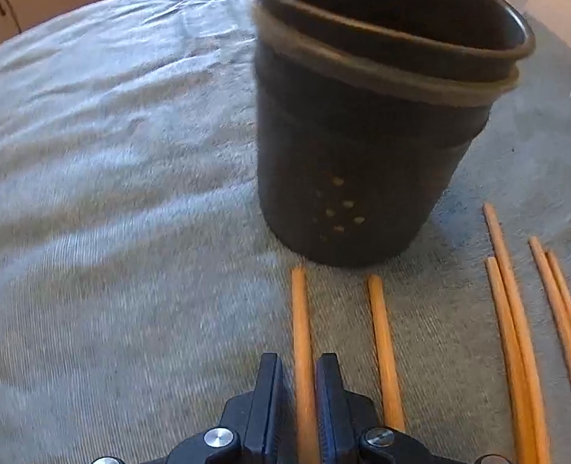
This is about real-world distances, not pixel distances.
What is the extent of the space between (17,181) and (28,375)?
4.58 inches

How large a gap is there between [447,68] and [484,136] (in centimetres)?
15.4

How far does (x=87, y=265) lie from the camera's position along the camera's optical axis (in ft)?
0.481

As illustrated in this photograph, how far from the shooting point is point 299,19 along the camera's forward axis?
69mm

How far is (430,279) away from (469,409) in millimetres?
56

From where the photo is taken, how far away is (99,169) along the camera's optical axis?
176 millimetres

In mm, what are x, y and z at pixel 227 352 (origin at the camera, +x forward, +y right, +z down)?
(128, -21, 43)

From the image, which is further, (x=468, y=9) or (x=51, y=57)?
(x=51, y=57)

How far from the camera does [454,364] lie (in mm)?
126

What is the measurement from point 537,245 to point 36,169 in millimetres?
273

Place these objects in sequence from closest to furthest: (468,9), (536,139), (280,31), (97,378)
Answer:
(280,31), (468,9), (97,378), (536,139)

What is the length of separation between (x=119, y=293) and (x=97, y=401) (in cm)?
4.5

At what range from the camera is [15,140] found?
0.637 feet

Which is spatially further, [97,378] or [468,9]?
[97,378]

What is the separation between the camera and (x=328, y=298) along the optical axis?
14.0cm

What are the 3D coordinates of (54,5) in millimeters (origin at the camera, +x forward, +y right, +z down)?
(911, -790, -799)

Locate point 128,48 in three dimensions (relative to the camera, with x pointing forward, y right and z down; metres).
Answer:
(0.246, -0.122, -0.145)

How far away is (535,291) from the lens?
0.468ft

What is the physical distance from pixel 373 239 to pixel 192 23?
0.799ft

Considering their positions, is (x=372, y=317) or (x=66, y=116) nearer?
(x=372, y=317)

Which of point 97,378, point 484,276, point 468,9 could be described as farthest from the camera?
point 484,276

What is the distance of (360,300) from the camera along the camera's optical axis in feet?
0.460

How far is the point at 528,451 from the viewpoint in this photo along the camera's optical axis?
10.1cm
